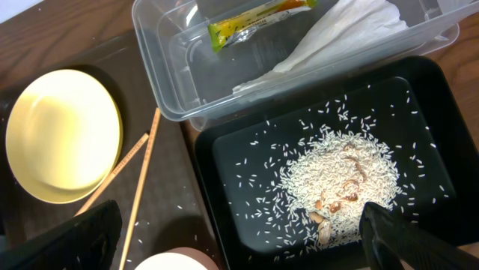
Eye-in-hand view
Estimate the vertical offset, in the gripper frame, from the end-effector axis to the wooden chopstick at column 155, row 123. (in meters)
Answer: Go 0.053 m down.
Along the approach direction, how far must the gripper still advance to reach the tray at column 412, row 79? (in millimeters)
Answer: Approximately 204 mm.
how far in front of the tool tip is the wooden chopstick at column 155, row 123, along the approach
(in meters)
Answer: Approx. 0.236 m.
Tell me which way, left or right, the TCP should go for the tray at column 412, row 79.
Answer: The answer is right.
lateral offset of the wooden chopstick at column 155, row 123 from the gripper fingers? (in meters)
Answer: 0.114 m to the left or so.
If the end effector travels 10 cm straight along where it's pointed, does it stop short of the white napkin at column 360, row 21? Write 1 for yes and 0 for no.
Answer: 1
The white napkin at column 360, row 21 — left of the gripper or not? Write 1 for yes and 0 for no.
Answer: 0
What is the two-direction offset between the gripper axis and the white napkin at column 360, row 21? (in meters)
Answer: Move the gripper 0.140 m to the right and 0.074 m up.
